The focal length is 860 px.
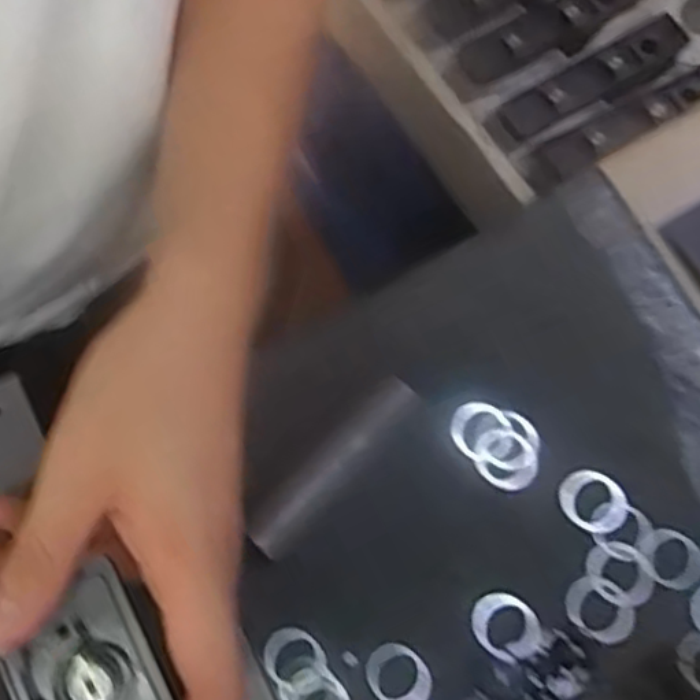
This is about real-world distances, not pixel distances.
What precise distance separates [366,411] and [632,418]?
127mm

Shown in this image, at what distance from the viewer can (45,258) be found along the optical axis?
41.6 centimetres

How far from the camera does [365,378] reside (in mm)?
385

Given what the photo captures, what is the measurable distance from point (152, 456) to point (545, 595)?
0.192 metres

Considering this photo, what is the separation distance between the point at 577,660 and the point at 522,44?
40.1 cm

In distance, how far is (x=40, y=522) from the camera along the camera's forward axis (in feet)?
0.938

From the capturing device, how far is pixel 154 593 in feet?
0.929

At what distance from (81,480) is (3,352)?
24.5 cm

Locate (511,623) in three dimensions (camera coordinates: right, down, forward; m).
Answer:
(0.068, 0.117, 0.381)

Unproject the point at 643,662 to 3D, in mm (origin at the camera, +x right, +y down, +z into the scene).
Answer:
(123, 132, 383)

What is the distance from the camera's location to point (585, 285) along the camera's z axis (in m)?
0.416

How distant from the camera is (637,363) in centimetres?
41.4

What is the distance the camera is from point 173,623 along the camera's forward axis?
0.917 feet

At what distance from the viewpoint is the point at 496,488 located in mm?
394

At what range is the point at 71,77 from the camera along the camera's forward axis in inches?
12.58

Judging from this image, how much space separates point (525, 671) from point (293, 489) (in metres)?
0.126

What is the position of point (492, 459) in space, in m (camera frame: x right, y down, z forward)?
(0.063, 0.049, 0.395)

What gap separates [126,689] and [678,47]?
0.552 meters
